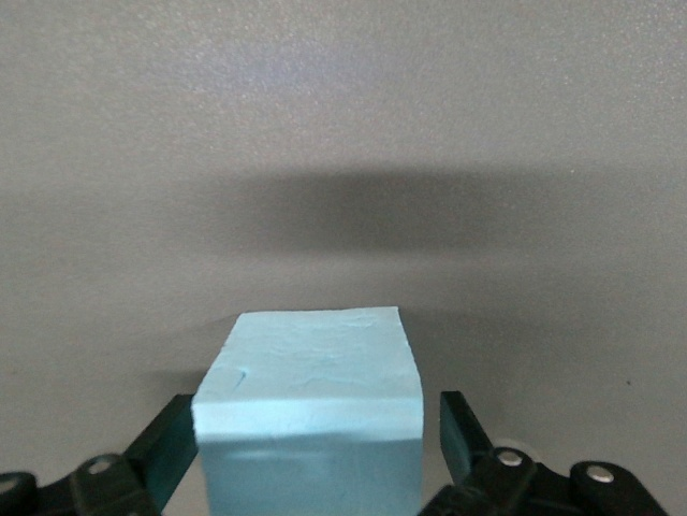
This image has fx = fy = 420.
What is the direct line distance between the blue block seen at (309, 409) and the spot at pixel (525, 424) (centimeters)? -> Straight line: 12 centimeters.
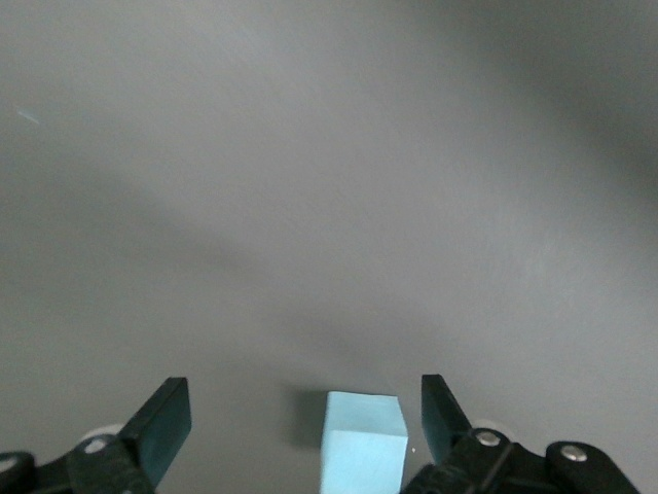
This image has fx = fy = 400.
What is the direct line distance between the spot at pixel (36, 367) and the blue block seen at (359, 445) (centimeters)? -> Straight line: 28 centimeters.
